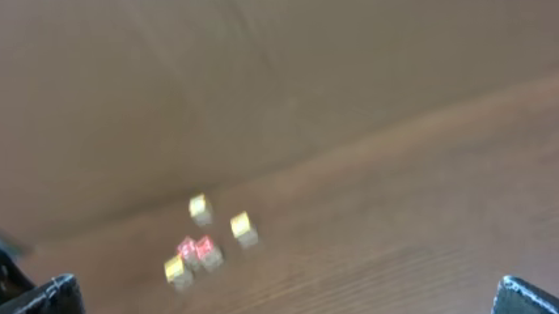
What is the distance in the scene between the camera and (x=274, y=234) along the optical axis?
66.6 centimetres

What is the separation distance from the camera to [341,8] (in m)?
0.599

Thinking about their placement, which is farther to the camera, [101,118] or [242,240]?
[101,118]

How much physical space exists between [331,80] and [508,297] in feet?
1.988

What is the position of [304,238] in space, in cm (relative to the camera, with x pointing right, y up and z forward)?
(3.7, -12.0, 62.8)

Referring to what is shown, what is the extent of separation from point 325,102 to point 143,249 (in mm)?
435

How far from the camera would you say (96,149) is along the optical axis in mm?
812

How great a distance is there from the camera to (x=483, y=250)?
483 mm

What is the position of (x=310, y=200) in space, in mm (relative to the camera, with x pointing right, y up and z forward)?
(50, -69, 681)

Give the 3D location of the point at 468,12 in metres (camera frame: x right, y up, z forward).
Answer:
(0.269, 0.206, 0.591)

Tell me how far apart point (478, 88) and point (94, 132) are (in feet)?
2.196

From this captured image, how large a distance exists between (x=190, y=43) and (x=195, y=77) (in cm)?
5.9

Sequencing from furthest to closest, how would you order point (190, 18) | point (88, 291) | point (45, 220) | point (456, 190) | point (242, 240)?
point (45, 220), point (88, 291), point (242, 240), point (190, 18), point (456, 190)

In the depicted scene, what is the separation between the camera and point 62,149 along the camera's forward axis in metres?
0.821

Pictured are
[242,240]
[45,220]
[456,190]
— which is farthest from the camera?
[45,220]

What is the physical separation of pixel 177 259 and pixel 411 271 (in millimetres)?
365

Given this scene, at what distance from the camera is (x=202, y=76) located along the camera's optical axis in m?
0.686

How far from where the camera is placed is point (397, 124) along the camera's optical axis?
711 mm

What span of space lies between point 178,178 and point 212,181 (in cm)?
6.8

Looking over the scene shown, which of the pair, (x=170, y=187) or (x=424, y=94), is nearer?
(x=424, y=94)

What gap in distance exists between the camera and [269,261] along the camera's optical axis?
62.9cm

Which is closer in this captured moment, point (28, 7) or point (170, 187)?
point (28, 7)

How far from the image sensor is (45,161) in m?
0.844
